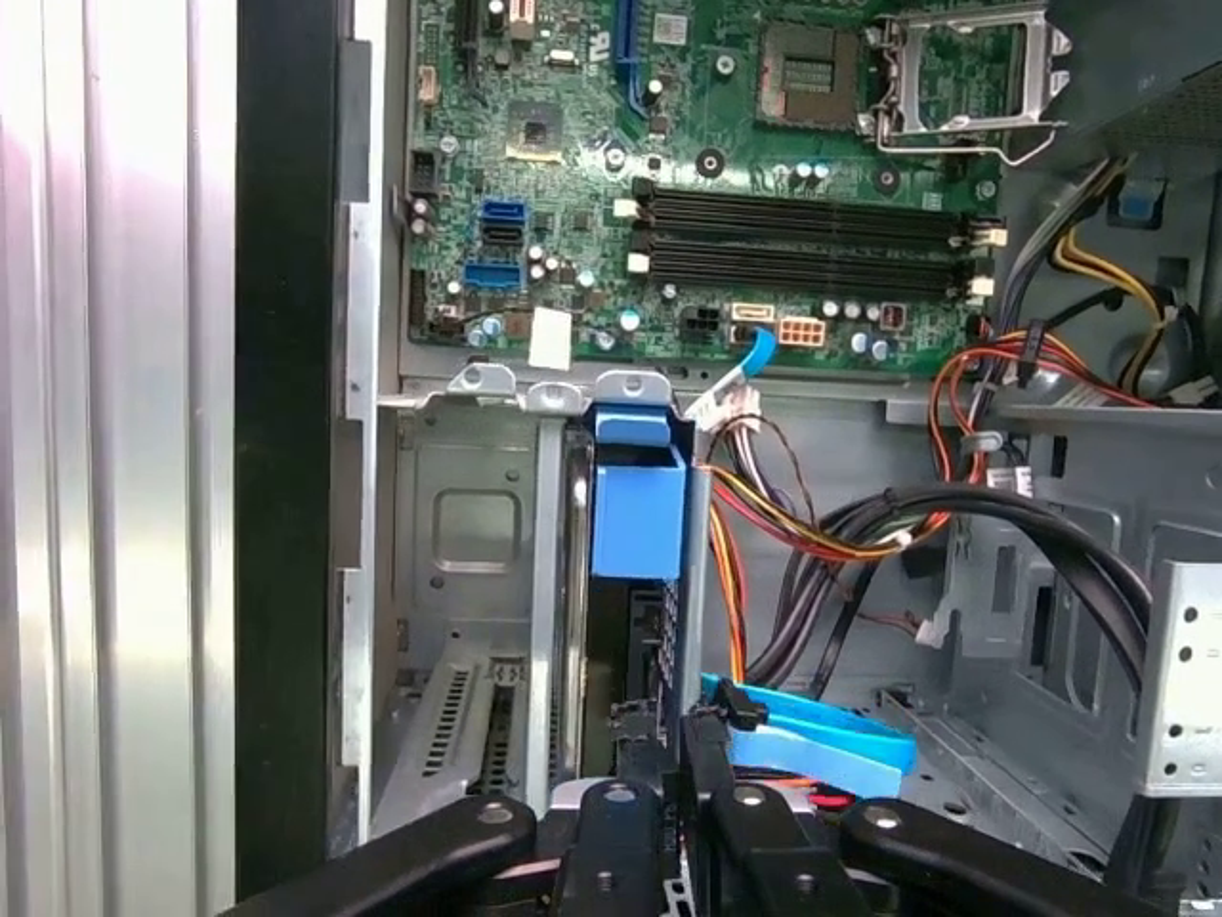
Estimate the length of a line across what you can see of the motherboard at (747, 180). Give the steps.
True size ≈ 24.8 cm
Edges: (407, 168), (998, 190)
Size in pixels = √((998 − 407)² + (190 − 168)²) = 591 px
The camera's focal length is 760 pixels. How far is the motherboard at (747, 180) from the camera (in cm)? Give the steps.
Depth = focal length × true size ÷ size in pixels = 760 × 24.8 ÷ 591 = 31.9 cm
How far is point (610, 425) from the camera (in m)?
0.169
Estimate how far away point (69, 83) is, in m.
0.302
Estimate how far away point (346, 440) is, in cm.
16.0
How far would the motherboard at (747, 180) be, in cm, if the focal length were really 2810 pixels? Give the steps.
Depth = focal length × true size ÷ size in pixels = 2810 × 24.8 ÷ 591 = 117.9 cm
